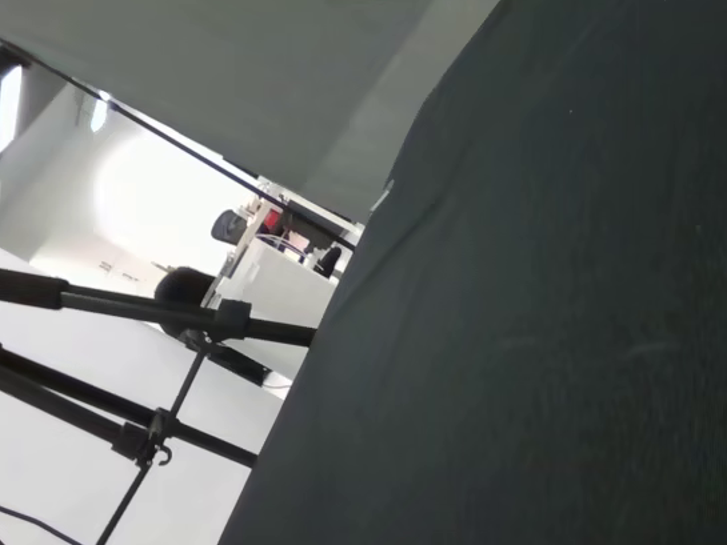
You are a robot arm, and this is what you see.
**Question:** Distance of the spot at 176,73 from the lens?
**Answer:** 217.3 centimeters

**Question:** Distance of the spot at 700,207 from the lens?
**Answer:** 23.9 centimeters

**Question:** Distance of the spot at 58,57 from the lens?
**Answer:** 220.2 centimeters

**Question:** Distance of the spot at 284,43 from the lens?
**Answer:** 201.4 centimeters

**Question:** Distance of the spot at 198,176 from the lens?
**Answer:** 775.9 centimeters

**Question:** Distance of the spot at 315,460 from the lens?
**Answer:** 48.3 centimeters

